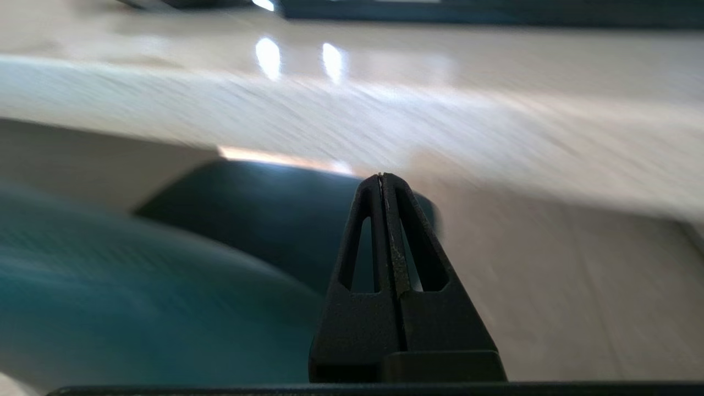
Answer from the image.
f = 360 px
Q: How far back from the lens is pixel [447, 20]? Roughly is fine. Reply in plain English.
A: 301 millimetres from the camera.
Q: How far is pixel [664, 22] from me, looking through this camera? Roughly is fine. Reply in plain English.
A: Approximately 262 millimetres.
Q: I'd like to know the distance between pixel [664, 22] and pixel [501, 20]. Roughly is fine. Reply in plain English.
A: Somewhere around 116 millimetres.
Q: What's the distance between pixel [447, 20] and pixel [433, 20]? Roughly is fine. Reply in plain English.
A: ~12 millimetres
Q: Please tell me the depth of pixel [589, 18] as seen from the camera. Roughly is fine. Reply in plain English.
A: I'd estimate 277 millimetres.
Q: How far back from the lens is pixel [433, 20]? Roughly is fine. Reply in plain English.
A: It's 303 millimetres away.
